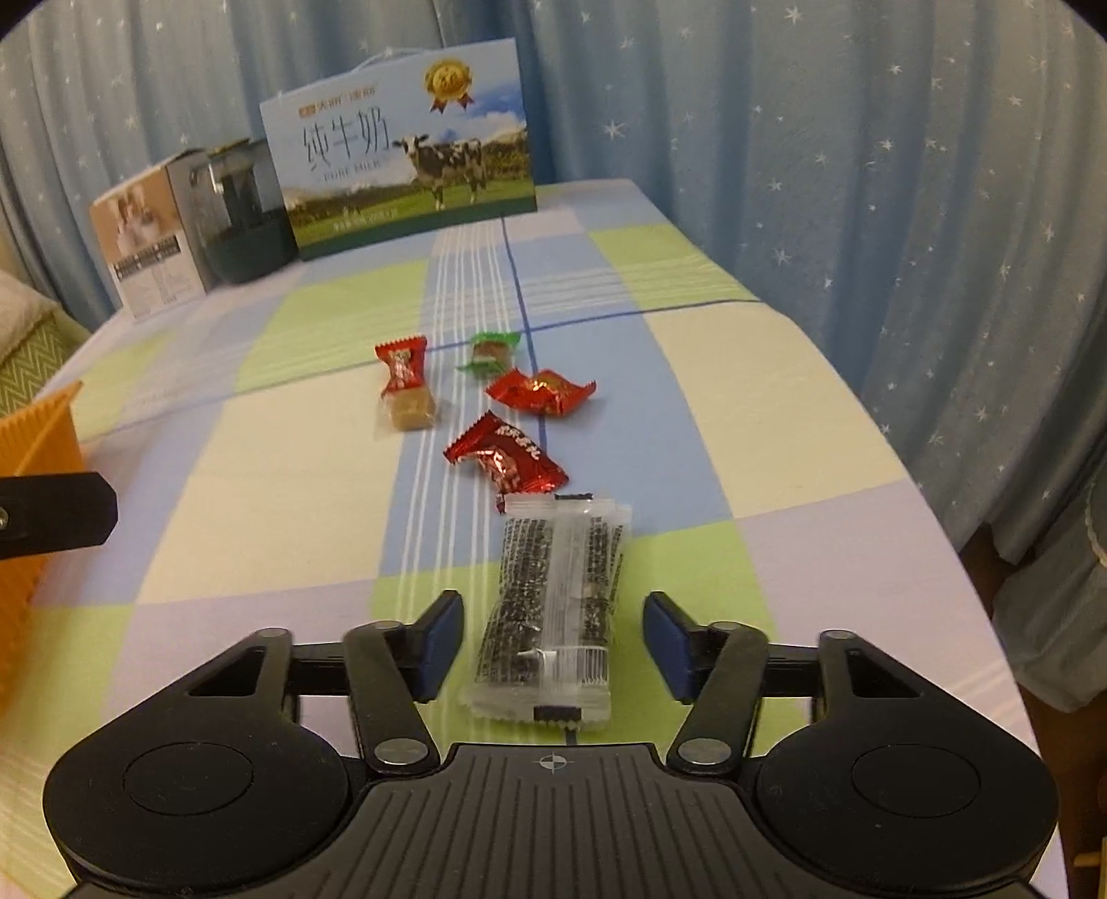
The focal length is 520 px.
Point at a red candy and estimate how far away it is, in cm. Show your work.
Location: (544, 395)
Edges: (494, 382), (584, 400)
Size in pixels = √((584 - 494)² + (400 - 382)²) = 92 px
Physical size ≈ 4.7 cm
Depth = focal length × physical size / size in pixels = 520 × 4.7 / 92 = 26.6 cm
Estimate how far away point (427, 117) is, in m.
0.421
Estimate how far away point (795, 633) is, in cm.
16.6
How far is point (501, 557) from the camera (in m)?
0.205
